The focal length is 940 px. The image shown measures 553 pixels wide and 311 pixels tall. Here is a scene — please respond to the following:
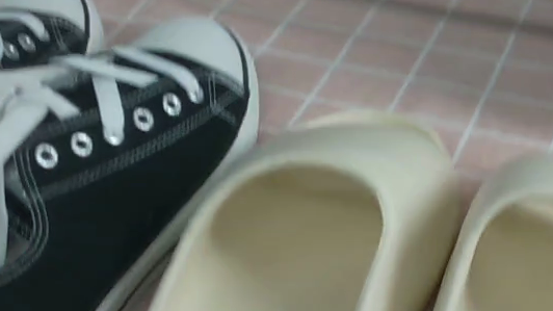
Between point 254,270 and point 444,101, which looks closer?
point 254,270

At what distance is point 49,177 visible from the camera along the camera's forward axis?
1.228 ft

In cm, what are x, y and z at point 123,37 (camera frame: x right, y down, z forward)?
(-9.5, -7.3, 61.0)

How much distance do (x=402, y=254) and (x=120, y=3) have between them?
0.352m

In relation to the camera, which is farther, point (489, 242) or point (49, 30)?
point (49, 30)

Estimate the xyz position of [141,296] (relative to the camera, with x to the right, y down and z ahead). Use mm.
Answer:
(-60, 63, 425)

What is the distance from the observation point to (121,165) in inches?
15.85

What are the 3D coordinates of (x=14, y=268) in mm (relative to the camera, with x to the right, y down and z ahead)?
(-96, 42, 357)

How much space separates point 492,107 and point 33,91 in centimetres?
25.8

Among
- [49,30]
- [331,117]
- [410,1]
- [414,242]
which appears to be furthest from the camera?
[410,1]

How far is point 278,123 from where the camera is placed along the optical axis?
1.743 feet

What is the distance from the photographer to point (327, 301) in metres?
0.397

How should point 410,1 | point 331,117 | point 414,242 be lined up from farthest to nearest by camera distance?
point 410,1, point 331,117, point 414,242

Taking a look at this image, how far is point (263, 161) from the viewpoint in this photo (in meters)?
0.381

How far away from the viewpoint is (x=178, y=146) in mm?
429

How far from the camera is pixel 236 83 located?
47.6 centimetres

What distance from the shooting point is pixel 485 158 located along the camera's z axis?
1.621ft

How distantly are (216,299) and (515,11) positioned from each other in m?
0.321

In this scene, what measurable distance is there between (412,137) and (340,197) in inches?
1.67

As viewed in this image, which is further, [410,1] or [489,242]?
[410,1]

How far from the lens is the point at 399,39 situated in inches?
23.29

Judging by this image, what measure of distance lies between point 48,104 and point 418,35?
276 mm

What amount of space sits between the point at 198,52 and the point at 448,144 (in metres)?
0.141
